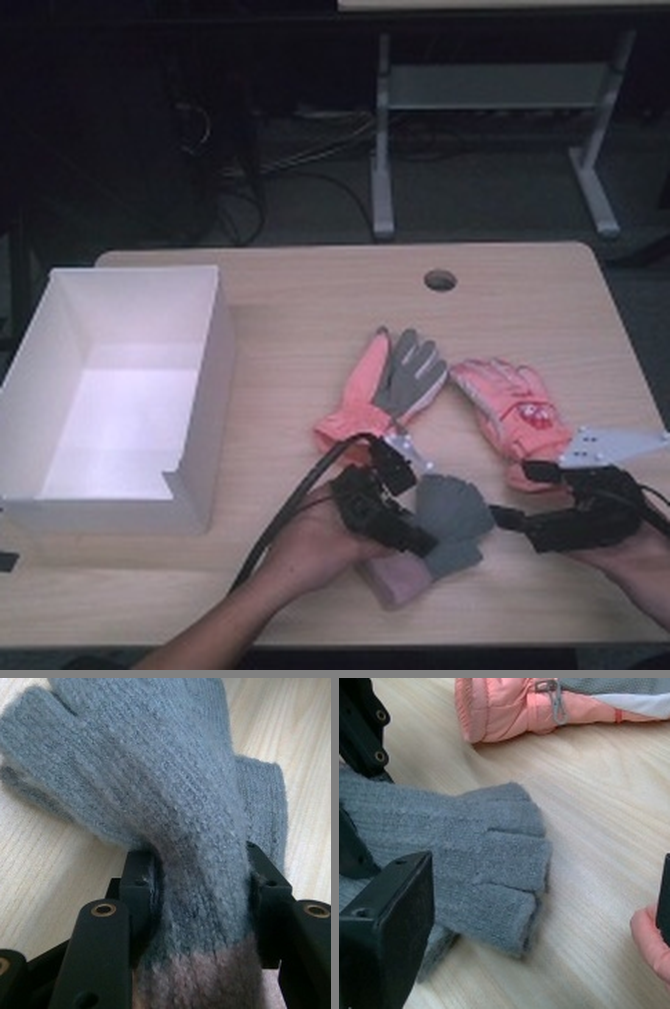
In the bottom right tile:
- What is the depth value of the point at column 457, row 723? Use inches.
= 10.3
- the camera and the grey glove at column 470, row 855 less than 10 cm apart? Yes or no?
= no
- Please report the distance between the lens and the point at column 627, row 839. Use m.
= 0.185
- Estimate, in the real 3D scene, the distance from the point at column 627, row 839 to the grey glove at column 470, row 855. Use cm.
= 8.5
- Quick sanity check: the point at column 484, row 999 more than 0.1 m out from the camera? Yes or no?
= yes
